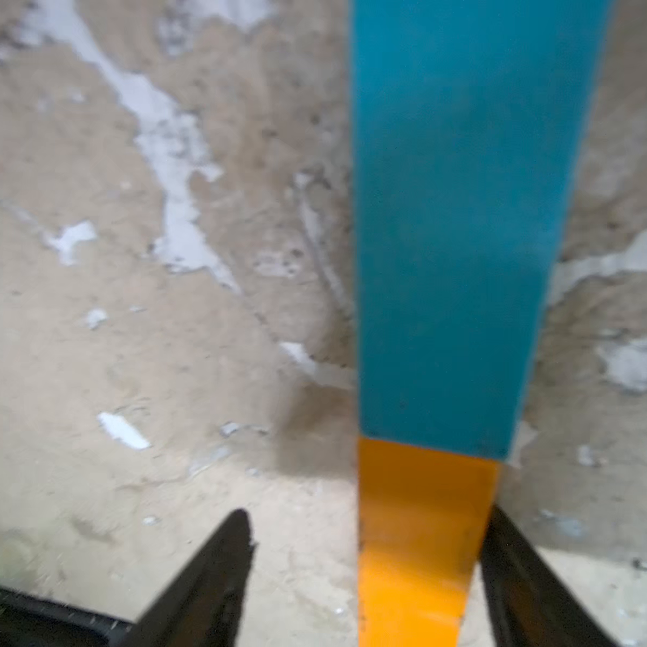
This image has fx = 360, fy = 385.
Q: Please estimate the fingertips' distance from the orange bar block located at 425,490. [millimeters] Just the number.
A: 29
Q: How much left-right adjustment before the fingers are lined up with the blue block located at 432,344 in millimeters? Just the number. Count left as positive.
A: -11
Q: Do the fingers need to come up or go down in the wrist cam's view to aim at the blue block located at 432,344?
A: up
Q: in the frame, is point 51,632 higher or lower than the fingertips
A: lower
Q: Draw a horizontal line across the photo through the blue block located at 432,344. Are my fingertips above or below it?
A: below
